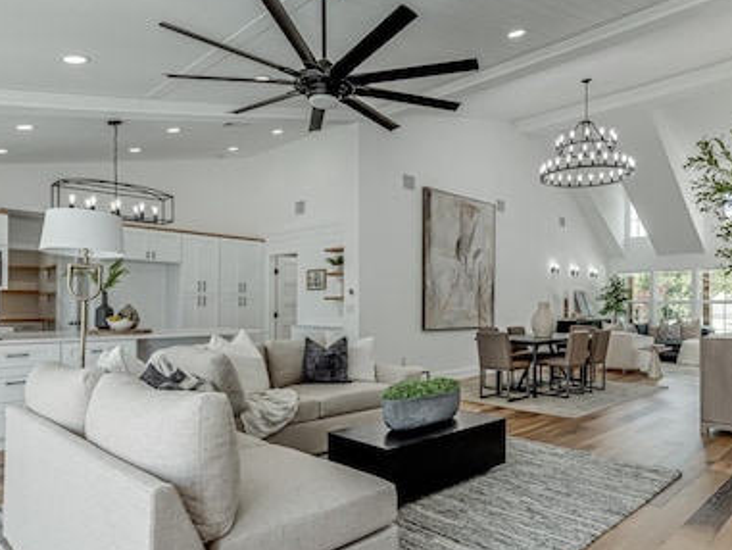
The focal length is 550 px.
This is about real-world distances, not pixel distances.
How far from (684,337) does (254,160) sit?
8.85m

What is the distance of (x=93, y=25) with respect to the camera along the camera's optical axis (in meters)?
3.85

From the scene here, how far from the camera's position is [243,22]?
3.96 meters

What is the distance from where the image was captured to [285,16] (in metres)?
3.17

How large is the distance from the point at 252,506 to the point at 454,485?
1.87 m

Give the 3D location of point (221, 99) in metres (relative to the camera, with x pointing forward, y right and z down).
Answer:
(5.59, -1.37, -1.69)

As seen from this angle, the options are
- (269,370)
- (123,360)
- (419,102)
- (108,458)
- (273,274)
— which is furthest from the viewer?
(273,274)

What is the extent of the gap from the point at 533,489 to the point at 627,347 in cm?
615

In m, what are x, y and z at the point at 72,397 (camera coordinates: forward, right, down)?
(2.28, -1.16, 0.49)

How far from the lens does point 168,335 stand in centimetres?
546

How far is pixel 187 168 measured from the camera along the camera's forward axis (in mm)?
8599

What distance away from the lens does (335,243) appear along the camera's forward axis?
748cm

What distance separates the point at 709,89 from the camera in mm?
7436

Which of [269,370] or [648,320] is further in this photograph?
[648,320]

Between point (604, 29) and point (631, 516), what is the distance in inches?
144

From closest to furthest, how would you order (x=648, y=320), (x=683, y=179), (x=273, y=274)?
(x=273, y=274)
(x=683, y=179)
(x=648, y=320)

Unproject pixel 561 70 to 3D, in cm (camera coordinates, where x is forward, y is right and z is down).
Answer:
(690, 248, -255)

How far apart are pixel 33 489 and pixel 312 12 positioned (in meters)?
3.28

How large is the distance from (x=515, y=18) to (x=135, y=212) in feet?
17.7

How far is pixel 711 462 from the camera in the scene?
3.74 meters

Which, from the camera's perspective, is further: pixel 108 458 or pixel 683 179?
pixel 683 179

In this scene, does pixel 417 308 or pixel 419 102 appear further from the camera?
pixel 417 308

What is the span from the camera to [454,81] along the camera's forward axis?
18.1 ft
